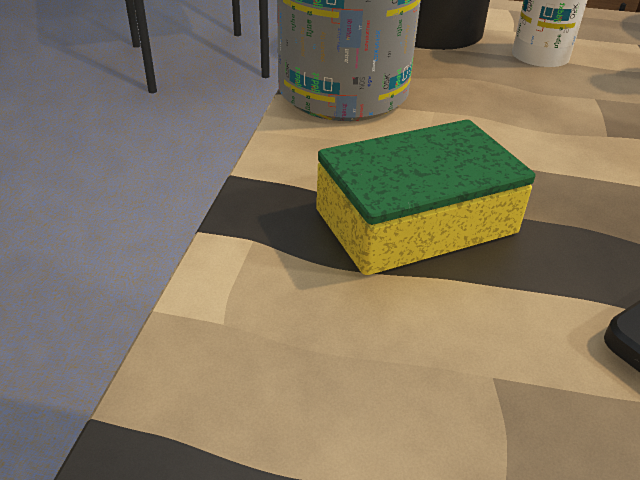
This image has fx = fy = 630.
Prompt: How long would a straight line from the spot at (125, 74) to the spot at (599, 456) be? (in centimetres) Number only.
Response: 213.8

Prompt: Estimate, in the real 3D scene, the distance from the sponge at (420, 194) to the spot at (506, 144). (in centimetres) Number only.
Response: 13.3

Prompt: Is the sponge at (420, 194) nearer the camera than the spot at (221, 169) is?
Response: yes

Prompt: Can you tell me which is farther away, the spot at (129, 312) or the spot at (125, 74)?
Response: spot at (125, 74)

Prompt: the depth at the spot at (599, 456)? (in centimetres) Number only.
Response: 22.1

Prompt: What depth does the camera see the spot at (506, 144) at? (in centimetres) Number only.
Response: 38.4

Prompt: If I drew a straight line from the spot at (221, 169) to the spot at (372, 83), how long would it be? (in centimetres) Number only.
Response: 134.6

